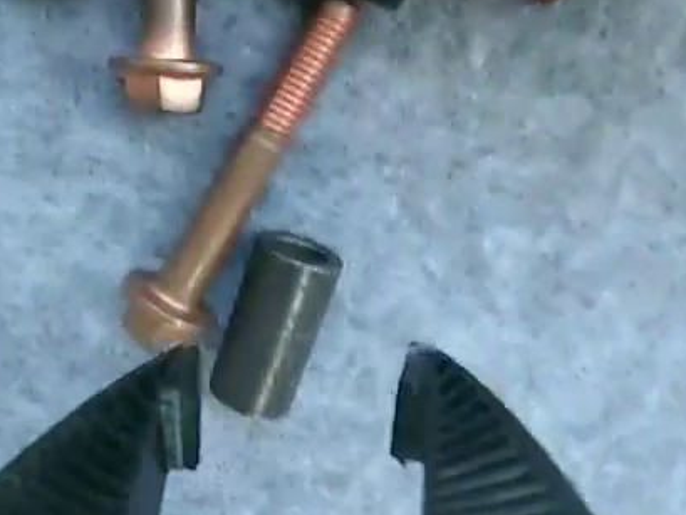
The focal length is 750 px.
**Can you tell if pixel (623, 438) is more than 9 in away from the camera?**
no

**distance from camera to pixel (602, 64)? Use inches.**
5.8

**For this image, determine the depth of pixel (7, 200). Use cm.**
15.6

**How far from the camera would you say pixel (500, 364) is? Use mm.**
167

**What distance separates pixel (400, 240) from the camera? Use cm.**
15.9

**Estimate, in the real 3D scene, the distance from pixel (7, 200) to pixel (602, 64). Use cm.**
12.4

